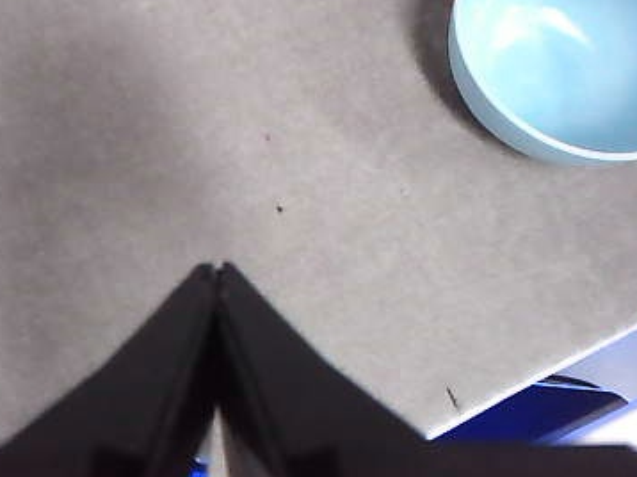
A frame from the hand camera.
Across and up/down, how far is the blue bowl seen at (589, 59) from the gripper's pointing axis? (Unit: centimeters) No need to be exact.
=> To center the blue bowl seen at (589, 59) on the tool axis, the gripper moves 19 centimeters to the right and 4 centimeters down.
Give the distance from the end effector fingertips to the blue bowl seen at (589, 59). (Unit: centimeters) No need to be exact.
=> From the end effector fingertips to the blue bowl seen at (589, 59) it is 35 centimeters.
